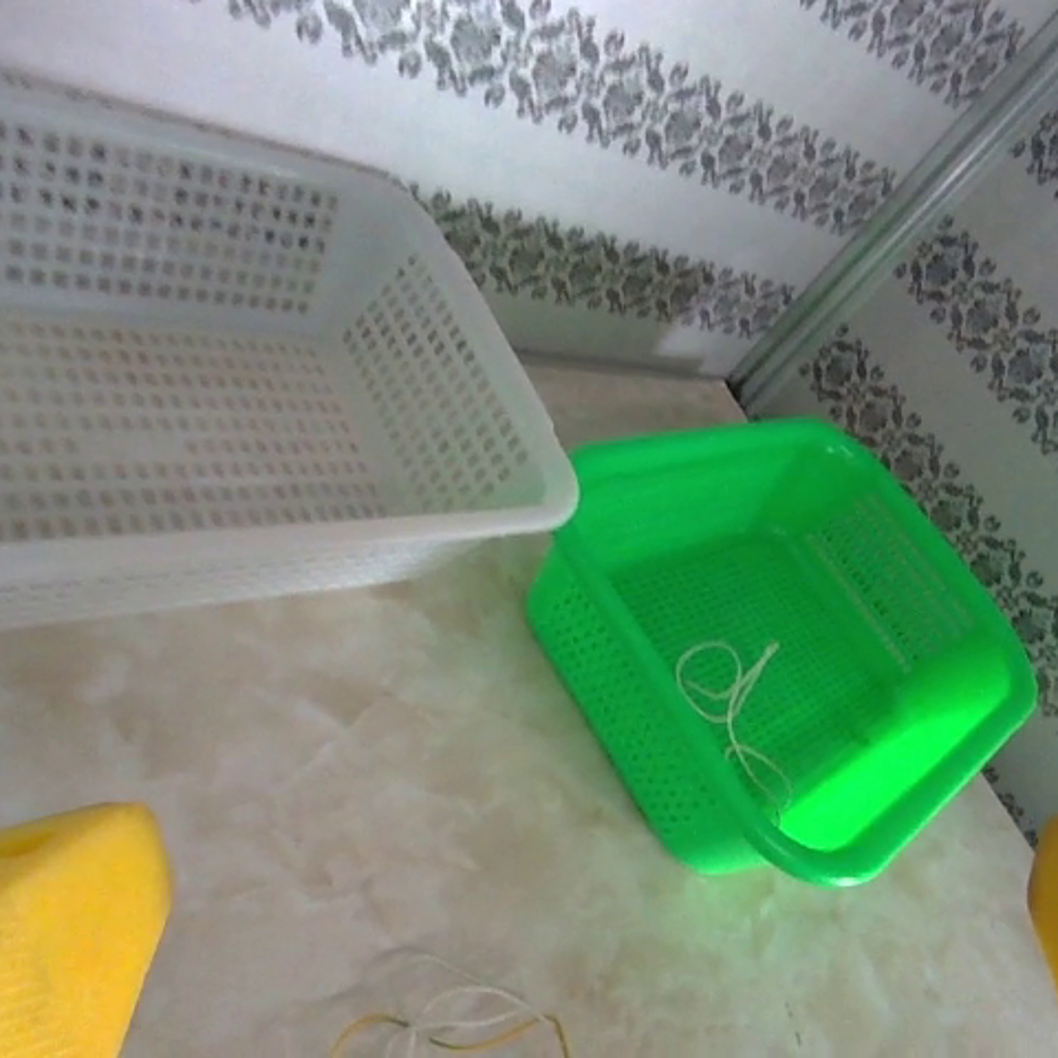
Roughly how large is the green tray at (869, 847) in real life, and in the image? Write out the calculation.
Actual size: about 26.4 cm
Edges: (613, 442), (914, 834)
Apparent size = sqrt((914 - 613)^2 + (834 - 442)^2) = 494 px
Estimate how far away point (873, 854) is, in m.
0.416
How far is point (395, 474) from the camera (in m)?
0.514
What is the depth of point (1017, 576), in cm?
74.3
